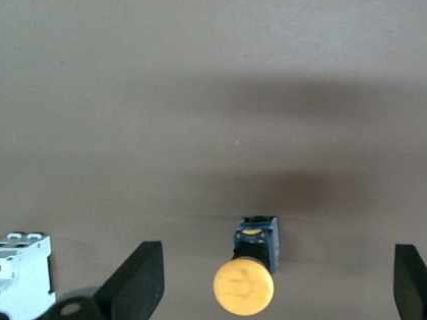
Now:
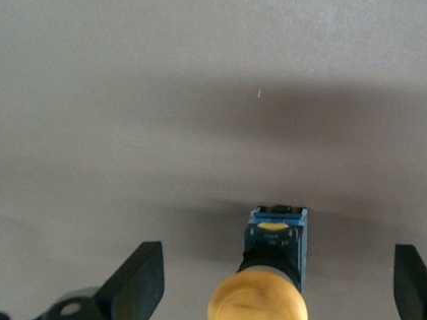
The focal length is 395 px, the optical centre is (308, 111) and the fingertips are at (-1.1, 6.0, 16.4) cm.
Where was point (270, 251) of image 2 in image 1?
[250, 247]
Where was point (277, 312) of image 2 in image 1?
[254, 282]
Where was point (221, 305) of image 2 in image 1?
[220, 281]
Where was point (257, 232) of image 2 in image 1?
[242, 235]
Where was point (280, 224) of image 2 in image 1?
[256, 229]
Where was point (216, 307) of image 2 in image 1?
[218, 282]
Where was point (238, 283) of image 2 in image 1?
[230, 267]
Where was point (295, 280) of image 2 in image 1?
[266, 264]
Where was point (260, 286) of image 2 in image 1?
[243, 268]
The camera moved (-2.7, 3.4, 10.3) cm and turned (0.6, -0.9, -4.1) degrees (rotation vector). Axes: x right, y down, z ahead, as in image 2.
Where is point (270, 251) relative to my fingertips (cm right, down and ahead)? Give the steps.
Match in image 1: (250, 247)
Lens distortion: small
Corrected for the turn = (250, 247) rotated by (-0.6, 0.9, 4.1) degrees = (246, 247)
Shift in x = 246 - 270 = -24 px
Pixels from centre = 246 - 308 = -62 px
Depth = (focal length * move right - pixels from centre * move ahead) / shift = (395 * (-2.7) - (-62) * 10.3) / (-24) = (-1066.5 - (-638.6)) / (-24) = -427.9 / (-24) = 17.8 cm
Right of the camera = (x - centre x) * depth / focal length = (270 - 308) * 17.8 / 395 = -1.7 cm
Down from the camera = (y - centre y) * depth / focal length = (251 - 111) * 17.8 / 395 = 6.3 cm
From the fingertips = (right, down, depth) - fingertips = (-1.7, 6.3, 17.8) - (-1.1, 6.0, 16.4) = (-0.6, 0.3, 1.4) cm
If I closed now, would that point be between the fingertips? no
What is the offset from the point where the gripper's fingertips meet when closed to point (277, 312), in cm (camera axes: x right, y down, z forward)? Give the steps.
Match in image 1: (254, 282)
Lens distortion: small
Corrected for the turn = (254, 282) rotated by (-0.6, 0.9, 4.1) degrees = (248, 282)
Shift in y = 282 - 312 = -30 px
Pixels from centre = 282 - 111 = 171 px
Depth = (focal length * move down - pixels from centre * move ahead) / shift = (395 * 3.4 - 171 * 10.3) / (-30) = (1343 - 1761.3) / (-30) = -418.3 / (-30) = 13.9 cm
Right of the camera = (x - centre x) * depth / focal length = (277 - 308) * 13.9 / 395 = -1.1 cm
Down from the camera = (y - centre y) * depth / focal length = (312 - 111) * 13.9 / 395 = 7.1 cm
From the fingertips = (right, down, depth) - fingertips = (-1.1, 7.1, 13.9) - (-1.1, 6.0, 16.4) = (0.0, 1.1, -2.5) cm
If I closed now, would that point be between the fingertips? maybe
